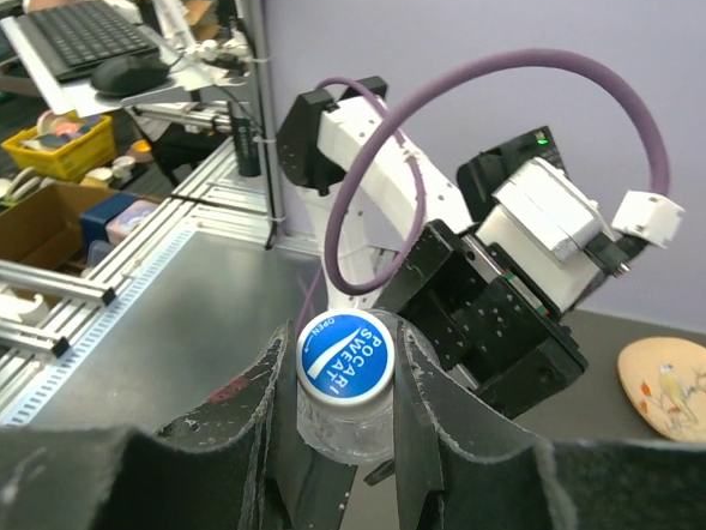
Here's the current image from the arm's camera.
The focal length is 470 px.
depth at the spot at pixel (673, 98) (centimetres)	62.9
depth of the spot at pixel (145, 167) (centimetres)	273.2
depth at the spot at pixel (400, 384) (centimetres)	10.3
greater camera distance (the spot at pixel (126, 190), the spot at pixel (166, 387))	spot at pixel (126, 190)
range to the spot at pixel (82, 235) (centimetres)	160.1
